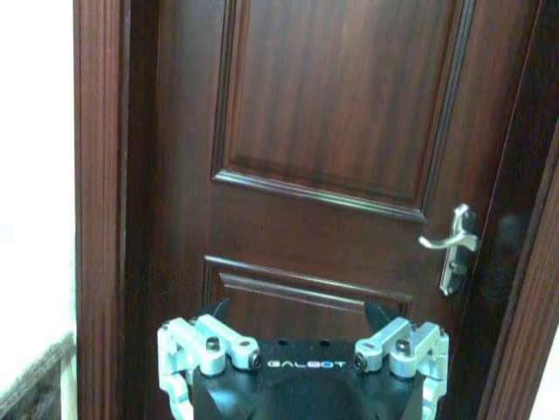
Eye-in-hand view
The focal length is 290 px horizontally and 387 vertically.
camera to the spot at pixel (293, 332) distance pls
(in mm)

around 599 mm

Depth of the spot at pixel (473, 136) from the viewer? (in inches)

around 20.9 in

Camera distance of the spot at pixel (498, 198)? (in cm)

around 52.5 cm

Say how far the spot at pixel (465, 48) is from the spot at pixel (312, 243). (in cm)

around 38.4 cm

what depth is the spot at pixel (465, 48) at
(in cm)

around 50.6 cm

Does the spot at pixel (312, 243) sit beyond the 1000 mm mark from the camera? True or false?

false

